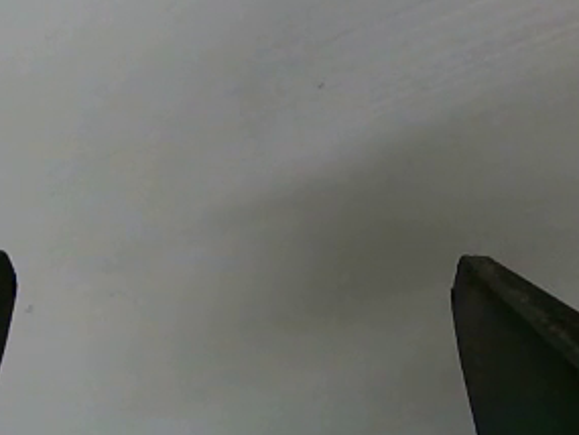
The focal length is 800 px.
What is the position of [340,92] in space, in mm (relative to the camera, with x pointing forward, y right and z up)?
(253, 16, 40)

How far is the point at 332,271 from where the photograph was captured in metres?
0.279

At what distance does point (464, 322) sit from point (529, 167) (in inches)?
4.63

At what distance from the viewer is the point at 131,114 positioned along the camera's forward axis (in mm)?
270

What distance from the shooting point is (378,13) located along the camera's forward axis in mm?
241

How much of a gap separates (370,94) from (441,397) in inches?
4.49

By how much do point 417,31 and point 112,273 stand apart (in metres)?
0.142

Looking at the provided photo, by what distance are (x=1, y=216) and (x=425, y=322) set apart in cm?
16.1

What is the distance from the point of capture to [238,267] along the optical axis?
28.6 cm

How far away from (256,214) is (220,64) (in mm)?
53

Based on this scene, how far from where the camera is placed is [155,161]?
27.5 cm

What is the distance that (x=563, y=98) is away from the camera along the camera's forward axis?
9.49 inches

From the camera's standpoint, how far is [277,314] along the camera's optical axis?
0.952 feet

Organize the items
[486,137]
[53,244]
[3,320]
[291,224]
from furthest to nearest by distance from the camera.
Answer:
[53,244] > [291,224] > [486,137] > [3,320]

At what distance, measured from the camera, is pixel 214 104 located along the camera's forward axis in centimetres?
26.3

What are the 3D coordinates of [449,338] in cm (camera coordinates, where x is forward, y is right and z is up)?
(28.1, 5.5, -4.2)

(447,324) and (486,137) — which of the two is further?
(447,324)

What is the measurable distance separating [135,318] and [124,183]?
5.5cm

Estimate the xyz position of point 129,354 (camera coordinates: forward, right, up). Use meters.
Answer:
(0.311, -0.063, -0.053)

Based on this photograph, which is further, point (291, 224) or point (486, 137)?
point (291, 224)

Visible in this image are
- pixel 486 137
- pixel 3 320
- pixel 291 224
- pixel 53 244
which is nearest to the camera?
pixel 3 320

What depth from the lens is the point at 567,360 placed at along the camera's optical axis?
0.098 metres
